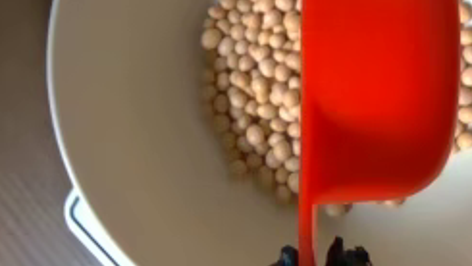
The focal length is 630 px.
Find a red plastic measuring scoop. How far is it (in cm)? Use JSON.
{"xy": [380, 18], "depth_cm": 9.4}
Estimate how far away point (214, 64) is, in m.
0.252
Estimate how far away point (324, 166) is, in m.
0.092
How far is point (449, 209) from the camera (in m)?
0.206
